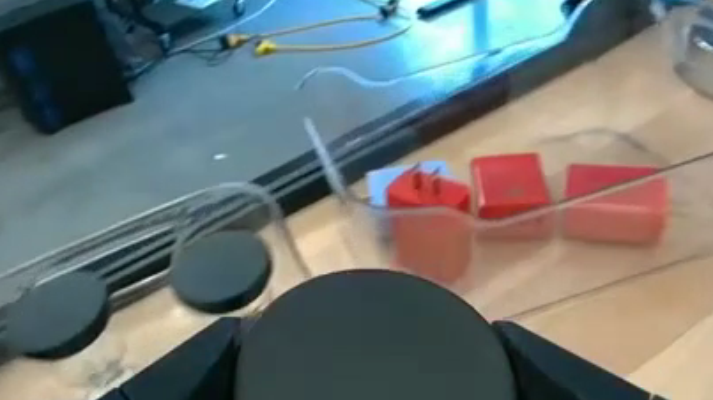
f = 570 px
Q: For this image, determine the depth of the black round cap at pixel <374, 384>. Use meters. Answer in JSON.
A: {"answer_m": 0.09}
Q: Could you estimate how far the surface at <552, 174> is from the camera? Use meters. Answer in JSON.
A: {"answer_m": 0.44}
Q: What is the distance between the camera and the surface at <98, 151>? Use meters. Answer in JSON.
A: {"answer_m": 2.31}
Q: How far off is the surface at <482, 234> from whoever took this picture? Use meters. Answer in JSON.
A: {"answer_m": 0.38}
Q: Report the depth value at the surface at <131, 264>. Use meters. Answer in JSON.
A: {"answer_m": 0.40}
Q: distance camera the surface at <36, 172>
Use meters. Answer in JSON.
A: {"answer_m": 2.24}
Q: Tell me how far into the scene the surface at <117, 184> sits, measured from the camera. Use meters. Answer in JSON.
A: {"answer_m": 2.08}
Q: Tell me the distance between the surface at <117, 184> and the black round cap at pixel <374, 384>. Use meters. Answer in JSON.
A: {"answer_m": 2.19}
